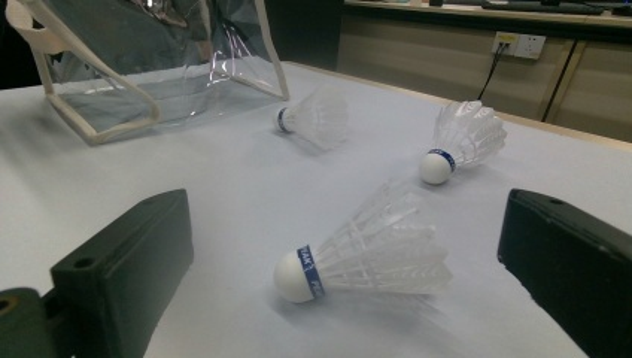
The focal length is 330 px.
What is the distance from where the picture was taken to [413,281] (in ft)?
0.480

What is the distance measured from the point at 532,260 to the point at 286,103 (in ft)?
1.277

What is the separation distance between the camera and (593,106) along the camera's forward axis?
1176 mm

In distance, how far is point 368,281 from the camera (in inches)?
6.01

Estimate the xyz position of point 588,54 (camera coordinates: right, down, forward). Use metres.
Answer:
(0.960, -0.437, 1.134)

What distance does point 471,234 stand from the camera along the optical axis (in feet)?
0.712

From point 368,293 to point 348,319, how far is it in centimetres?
2.1

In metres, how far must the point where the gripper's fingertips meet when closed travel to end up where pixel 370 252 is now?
0.050

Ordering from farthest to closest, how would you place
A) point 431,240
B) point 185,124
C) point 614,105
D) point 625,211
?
point 614,105 > point 185,124 > point 625,211 > point 431,240

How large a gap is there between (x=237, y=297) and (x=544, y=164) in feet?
0.997

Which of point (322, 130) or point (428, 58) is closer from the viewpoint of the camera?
point (322, 130)

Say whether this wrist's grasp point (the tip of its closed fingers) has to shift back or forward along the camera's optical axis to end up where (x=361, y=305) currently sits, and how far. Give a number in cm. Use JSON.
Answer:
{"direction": "forward", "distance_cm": 5.4}

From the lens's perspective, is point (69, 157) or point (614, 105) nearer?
point (69, 157)

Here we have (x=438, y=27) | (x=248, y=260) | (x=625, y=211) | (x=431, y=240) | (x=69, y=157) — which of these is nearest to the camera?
(x=431, y=240)

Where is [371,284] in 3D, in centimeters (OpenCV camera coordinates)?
(2.7, 5.0, 15.3)

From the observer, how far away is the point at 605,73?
3.692 feet

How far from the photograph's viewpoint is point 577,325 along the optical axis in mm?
70

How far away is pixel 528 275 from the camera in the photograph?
0.272ft

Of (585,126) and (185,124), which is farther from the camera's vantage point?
(585,126)

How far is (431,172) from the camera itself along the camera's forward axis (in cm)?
26.0

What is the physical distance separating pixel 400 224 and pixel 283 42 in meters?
1.117

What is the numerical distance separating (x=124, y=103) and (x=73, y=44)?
15.5cm

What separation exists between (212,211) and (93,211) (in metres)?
0.084

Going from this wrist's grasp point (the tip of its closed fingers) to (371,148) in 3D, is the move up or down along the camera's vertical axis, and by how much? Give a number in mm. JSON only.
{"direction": "up", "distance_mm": 37}

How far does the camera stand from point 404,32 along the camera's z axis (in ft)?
4.992

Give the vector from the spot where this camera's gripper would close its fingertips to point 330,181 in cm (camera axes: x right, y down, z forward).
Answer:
(0.3, -0.4, 15.9)

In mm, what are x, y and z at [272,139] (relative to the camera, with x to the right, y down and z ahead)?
(-46, -41, 340)
